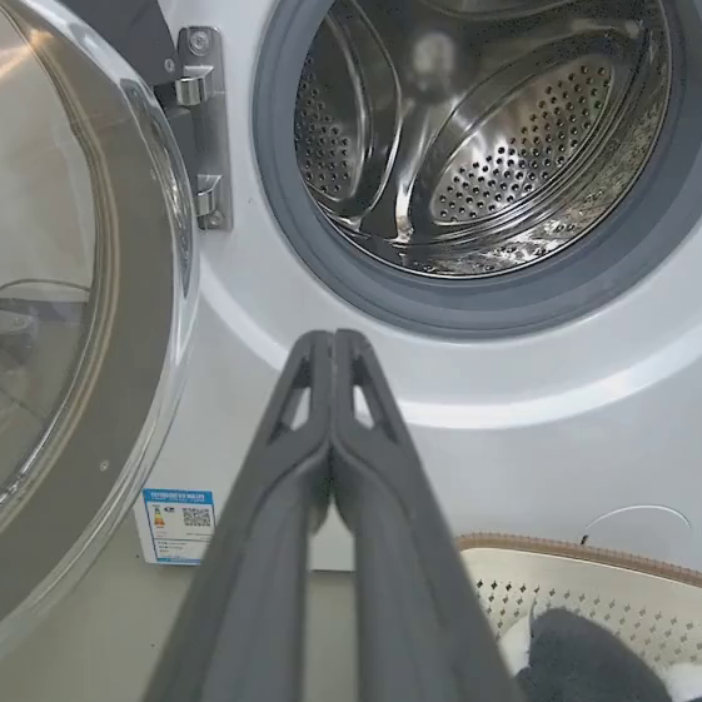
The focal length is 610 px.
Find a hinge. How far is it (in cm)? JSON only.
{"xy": [197, 85], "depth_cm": 39.2}
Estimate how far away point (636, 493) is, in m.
0.565
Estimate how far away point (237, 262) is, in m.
0.478
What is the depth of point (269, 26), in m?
0.398
